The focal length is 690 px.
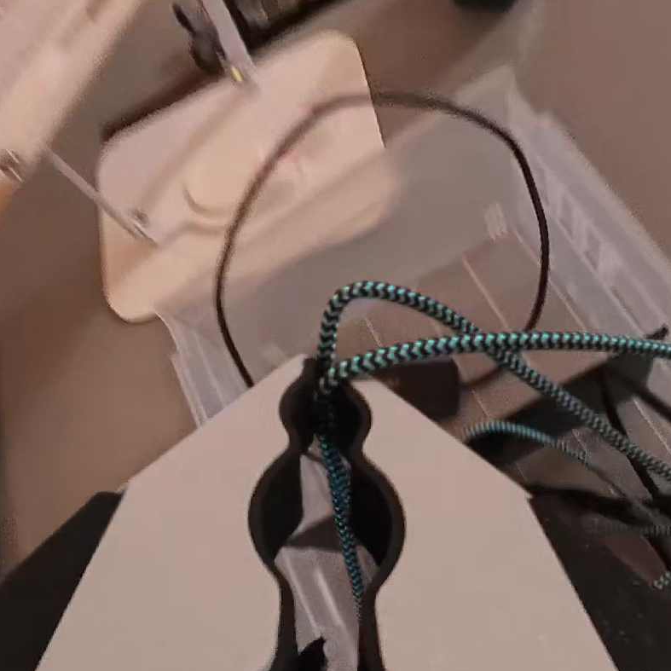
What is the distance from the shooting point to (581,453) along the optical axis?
361 millimetres

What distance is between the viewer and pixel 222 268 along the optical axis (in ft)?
1.162

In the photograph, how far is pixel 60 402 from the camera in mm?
506

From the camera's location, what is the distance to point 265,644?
0.229 feet

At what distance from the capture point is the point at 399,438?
10.5 centimetres

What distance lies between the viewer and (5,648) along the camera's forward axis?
2.70 inches
